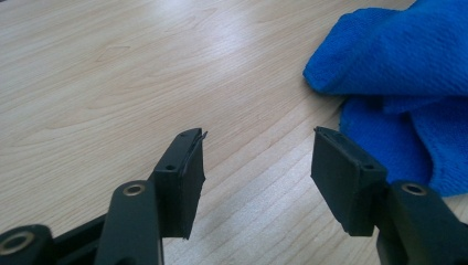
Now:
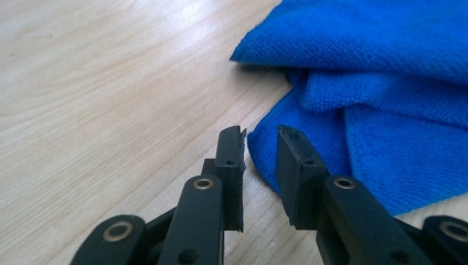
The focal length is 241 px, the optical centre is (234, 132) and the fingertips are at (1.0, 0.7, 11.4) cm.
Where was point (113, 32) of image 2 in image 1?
[179, 47]
